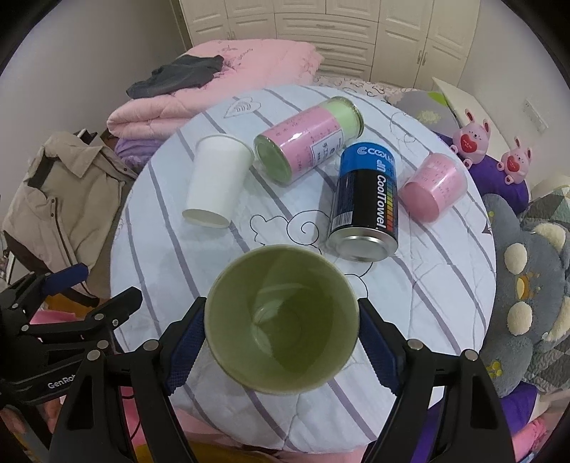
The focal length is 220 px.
Q1. Is point (425, 82) further away from the camera than point (446, 347)? (yes/no)
A1. yes

Q2. Is point (190, 321) further away from the camera than point (252, 272)? (yes/no)
A2. no

Q3. Is point (223, 288) further away from the camera than point (368, 164)? (yes/no)
A3. no

Q4. Give me the depth of point (242, 350). Answer in inches.
A4. Judging by eye, point (242, 350) is 4.9 inches from the camera.

Q5. What's the spatial distance between point (446, 347) and point (252, 272), in inches?
A5. As the crow flies, point (446, 347) to point (252, 272) is 8.4 inches.

